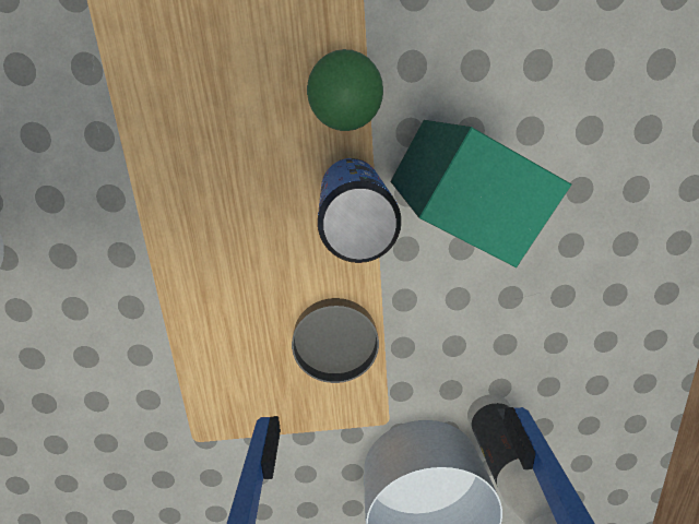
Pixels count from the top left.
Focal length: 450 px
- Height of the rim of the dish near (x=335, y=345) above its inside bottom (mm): 14 millimetres
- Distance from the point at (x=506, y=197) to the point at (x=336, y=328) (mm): 230 millimetres
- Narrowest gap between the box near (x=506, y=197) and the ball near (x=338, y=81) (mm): 41 millimetres
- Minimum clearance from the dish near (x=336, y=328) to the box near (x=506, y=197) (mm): 119 millimetres
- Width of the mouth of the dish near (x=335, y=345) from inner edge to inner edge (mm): 81 millimetres
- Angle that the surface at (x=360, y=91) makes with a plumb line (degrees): 69°
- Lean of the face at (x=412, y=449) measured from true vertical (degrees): 2°
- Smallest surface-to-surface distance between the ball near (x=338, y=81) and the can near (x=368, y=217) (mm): 24 millimetres
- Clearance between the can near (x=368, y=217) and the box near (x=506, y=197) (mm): 9 millimetres
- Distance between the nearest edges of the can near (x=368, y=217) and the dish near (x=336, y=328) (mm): 82 millimetres
